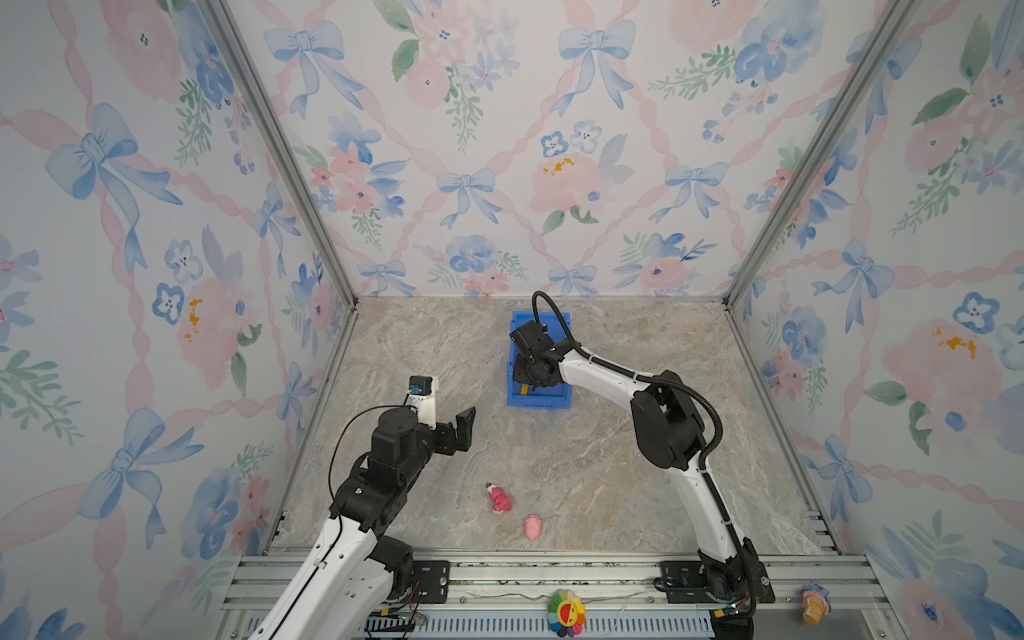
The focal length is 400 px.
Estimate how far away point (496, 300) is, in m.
1.230
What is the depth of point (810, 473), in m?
0.935
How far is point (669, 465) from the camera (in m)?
0.596
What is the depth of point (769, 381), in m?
1.091
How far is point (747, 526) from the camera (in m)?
0.821
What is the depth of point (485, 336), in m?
1.137
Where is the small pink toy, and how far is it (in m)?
(533, 526), 0.805 m
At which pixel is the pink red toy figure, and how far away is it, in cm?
(501, 503), 81.9 cm
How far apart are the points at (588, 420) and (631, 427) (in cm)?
10.4
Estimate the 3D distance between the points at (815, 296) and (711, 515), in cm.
61.1
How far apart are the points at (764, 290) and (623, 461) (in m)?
0.642
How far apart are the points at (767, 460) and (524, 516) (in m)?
0.573
